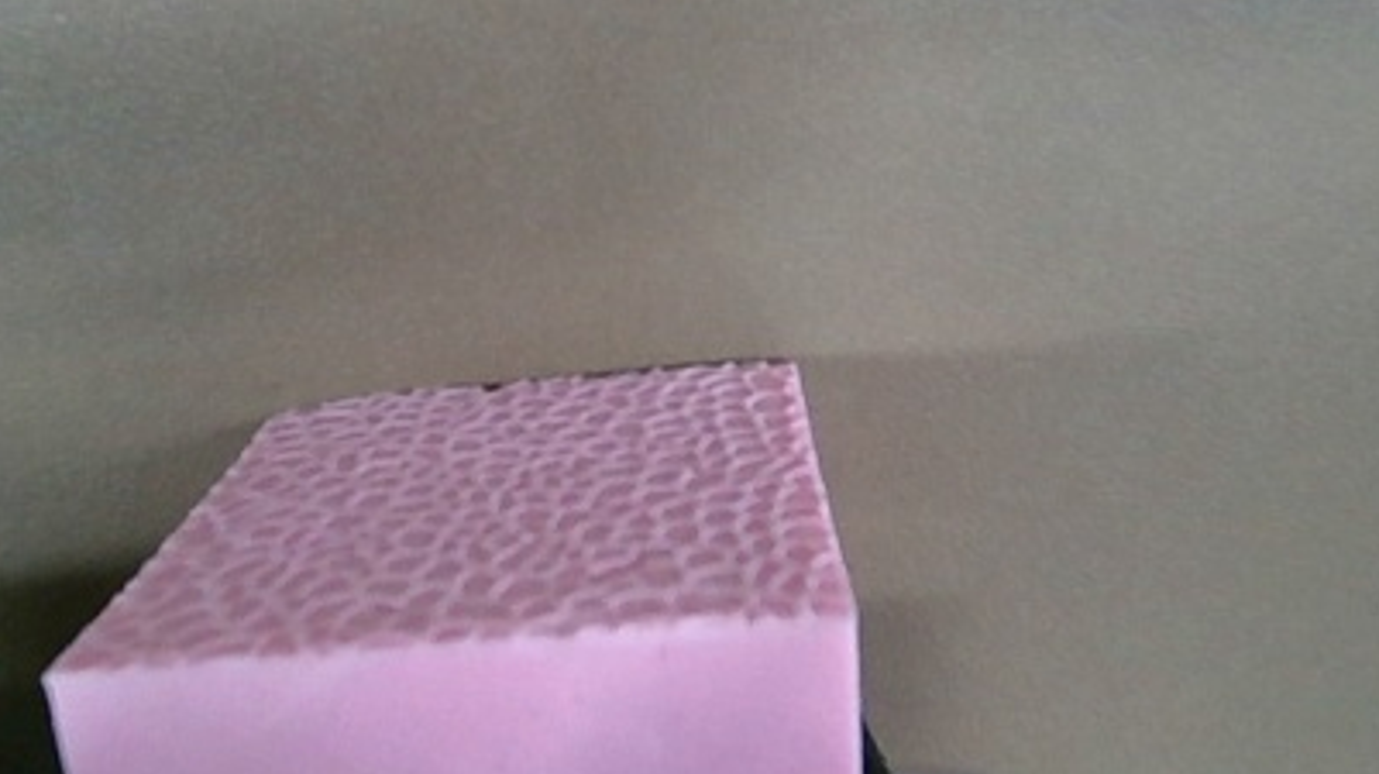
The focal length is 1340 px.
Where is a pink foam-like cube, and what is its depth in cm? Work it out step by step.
Location: (534, 617)
Endpoints: (80, 639), (854, 639)
Apparent size = 854 − 80 = 774 px
Real size ≈ 5.8 cm
Distance from the camera = focal length × real size ÷ apparent size = 1340 × 5.8 ÷ 774 = 10.0 cm
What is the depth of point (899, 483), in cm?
15.9
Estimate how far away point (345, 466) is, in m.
0.13
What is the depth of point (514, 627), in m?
0.09
